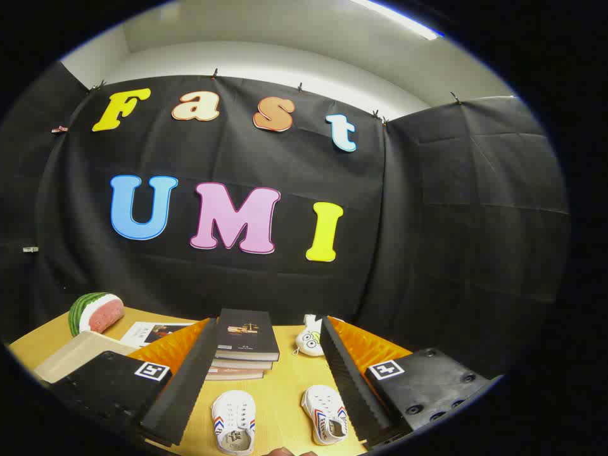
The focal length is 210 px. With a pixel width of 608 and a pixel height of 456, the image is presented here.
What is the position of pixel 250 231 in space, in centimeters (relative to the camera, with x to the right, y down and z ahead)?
(-22.0, 1.6, 83.7)

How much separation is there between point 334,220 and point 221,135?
0.691 meters

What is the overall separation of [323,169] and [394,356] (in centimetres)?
98.4

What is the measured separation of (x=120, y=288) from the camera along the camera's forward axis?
607 millimetres

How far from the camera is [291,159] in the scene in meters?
0.912

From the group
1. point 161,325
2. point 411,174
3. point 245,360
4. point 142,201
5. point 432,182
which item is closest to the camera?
point 245,360

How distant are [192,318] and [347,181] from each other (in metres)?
1.056

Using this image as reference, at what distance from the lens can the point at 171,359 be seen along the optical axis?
2.65 inches

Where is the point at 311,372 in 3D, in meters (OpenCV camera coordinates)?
(0.039, 0.450, 0.440)

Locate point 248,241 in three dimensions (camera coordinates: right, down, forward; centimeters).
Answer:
(-22.8, 6.4, 83.4)

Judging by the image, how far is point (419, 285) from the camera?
860 millimetres

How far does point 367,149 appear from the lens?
1.105 meters

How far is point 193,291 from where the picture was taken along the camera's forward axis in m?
0.745

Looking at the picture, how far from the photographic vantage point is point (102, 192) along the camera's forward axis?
582mm

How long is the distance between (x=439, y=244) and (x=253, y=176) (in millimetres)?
916

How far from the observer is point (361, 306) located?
107.3 cm

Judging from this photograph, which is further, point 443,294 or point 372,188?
point 372,188

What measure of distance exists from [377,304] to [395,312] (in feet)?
0.398

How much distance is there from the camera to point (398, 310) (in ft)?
2.994

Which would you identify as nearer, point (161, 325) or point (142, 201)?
point (161, 325)

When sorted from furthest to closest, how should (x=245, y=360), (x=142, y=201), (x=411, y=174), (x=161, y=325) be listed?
(x=411, y=174) > (x=142, y=201) > (x=161, y=325) > (x=245, y=360)

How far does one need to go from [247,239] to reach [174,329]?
49.8 cm

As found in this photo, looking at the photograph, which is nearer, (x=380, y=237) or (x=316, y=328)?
(x=316, y=328)
